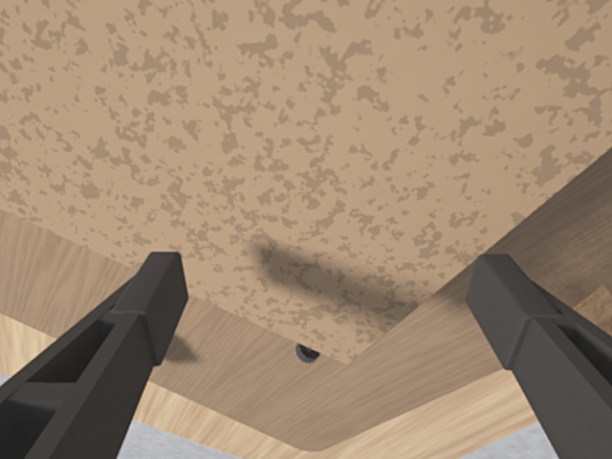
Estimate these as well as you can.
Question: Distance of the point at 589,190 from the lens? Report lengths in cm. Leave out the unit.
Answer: 14.5

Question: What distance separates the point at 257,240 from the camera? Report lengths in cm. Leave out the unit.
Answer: 10.4

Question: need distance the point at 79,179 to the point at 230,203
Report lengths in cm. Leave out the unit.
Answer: 4.2

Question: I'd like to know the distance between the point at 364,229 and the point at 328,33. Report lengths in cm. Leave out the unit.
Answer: 4.7

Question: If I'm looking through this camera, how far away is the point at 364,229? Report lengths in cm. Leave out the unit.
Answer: 9.7

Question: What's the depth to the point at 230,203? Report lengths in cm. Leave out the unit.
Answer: 9.8

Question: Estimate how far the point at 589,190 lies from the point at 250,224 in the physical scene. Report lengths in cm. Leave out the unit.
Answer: 13.1

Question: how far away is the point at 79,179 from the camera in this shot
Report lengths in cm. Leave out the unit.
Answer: 10.0

